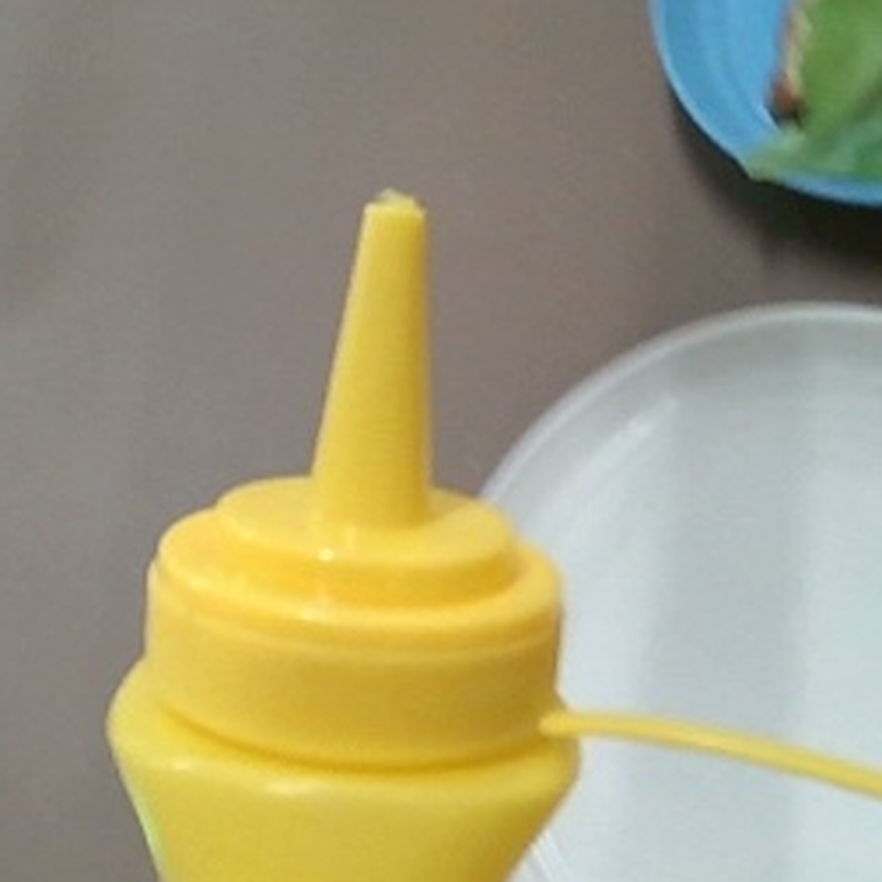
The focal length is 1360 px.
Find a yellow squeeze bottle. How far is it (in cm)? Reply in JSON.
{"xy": [337, 764], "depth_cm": 11.8}
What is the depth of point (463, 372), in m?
0.448
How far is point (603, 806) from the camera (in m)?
0.371
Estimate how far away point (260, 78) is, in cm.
54.6
